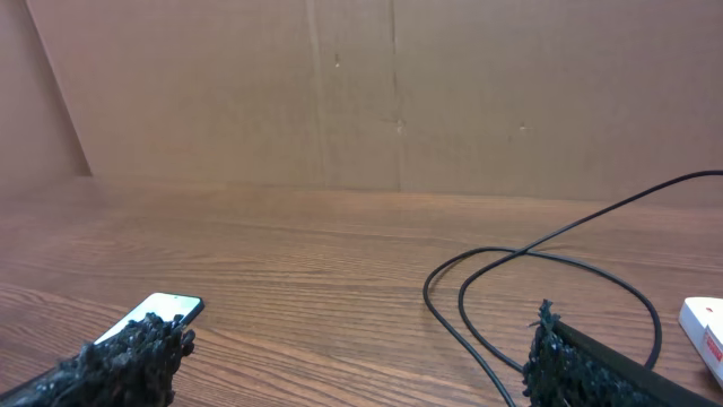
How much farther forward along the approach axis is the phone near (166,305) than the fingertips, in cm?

About 25.1 centimeters.

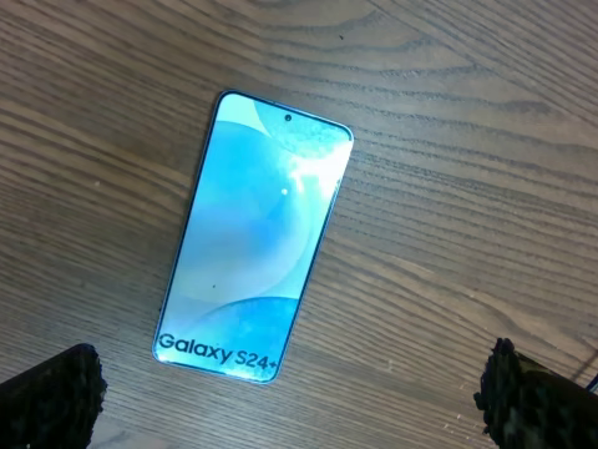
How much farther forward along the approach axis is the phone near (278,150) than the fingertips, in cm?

About 14.1 centimeters.

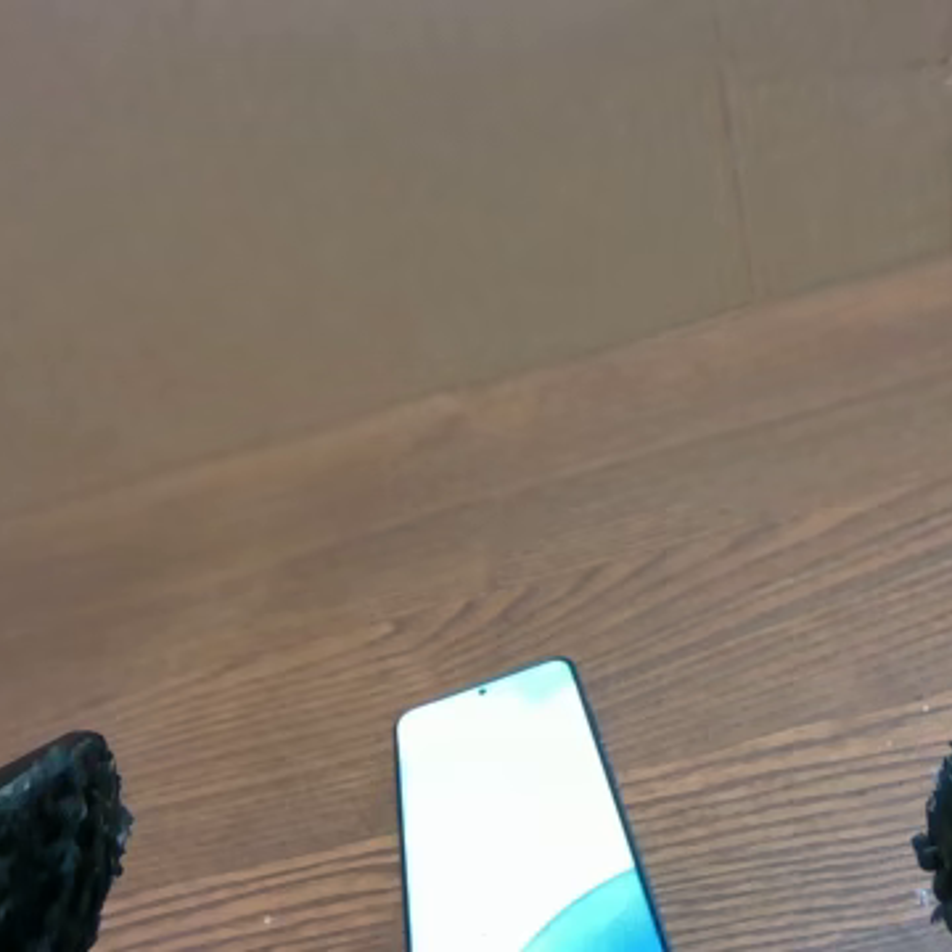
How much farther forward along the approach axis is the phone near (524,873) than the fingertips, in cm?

About 11.4 centimeters.

